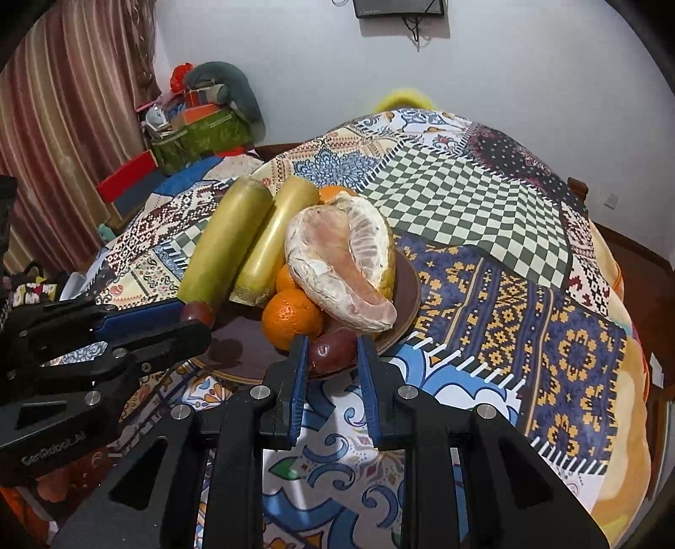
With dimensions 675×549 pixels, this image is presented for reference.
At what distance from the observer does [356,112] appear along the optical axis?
115.3cm

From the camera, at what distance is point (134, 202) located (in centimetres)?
81.3

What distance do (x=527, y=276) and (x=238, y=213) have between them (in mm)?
249

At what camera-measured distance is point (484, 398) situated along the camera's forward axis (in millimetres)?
119

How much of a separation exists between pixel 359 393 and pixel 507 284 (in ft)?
0.485

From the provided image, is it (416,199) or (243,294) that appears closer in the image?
(243,294)

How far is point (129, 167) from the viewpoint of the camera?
75.3 centimetres

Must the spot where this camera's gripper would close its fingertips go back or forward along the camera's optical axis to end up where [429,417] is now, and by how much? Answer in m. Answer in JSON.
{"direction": "back", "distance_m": 0.065}

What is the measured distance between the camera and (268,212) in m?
0.189

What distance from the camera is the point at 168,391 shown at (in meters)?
0.151

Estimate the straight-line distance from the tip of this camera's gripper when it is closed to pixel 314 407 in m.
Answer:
0.038

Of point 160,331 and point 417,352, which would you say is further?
point 417,352

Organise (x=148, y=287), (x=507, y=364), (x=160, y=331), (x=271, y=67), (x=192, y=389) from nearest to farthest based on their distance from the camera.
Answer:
(x=160, y=331), (x=507, y=364), (x=192, y=389), (x=148, y=287), (x=271, y=67)

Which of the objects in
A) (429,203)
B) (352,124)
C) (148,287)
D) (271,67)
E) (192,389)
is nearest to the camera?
(192,389)

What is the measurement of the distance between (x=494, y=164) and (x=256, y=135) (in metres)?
1.577

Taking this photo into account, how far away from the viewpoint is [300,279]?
145 millimetres

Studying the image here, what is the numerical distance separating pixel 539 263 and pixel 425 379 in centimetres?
17.3

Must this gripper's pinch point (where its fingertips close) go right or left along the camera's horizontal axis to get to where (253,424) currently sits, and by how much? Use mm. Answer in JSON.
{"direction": "left", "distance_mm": 23}

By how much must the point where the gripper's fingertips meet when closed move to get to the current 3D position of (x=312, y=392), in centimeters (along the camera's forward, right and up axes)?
(1.4, -1.1, -2.9)

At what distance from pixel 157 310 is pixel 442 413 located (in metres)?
0.141

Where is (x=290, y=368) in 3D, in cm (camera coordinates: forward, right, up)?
(9.1, -1.4, -3.2)

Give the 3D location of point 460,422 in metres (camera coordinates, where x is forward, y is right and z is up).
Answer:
(0.063, 0.040, -0.043)

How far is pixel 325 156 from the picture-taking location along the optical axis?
0.379 m

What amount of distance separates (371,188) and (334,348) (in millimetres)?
251

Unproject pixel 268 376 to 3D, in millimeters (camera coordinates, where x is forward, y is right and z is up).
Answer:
(88, -22, -34)

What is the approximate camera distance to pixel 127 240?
318 mm

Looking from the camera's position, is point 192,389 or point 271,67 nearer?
point 192,389
